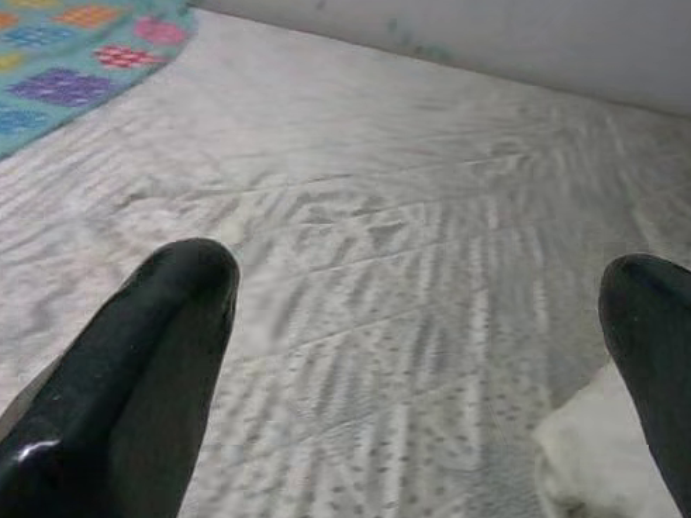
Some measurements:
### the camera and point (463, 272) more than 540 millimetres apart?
Yes

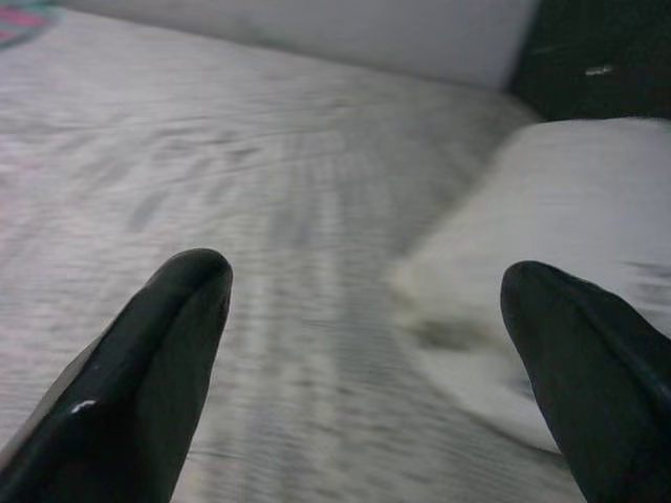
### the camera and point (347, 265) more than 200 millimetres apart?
Yes

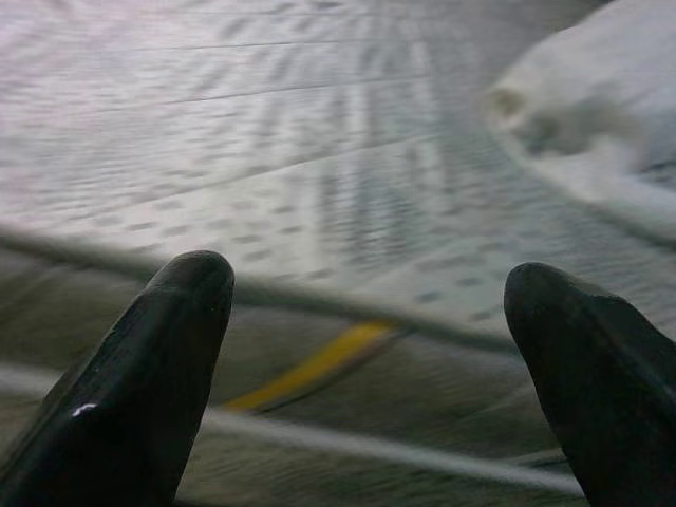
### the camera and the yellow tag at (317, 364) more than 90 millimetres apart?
Yes

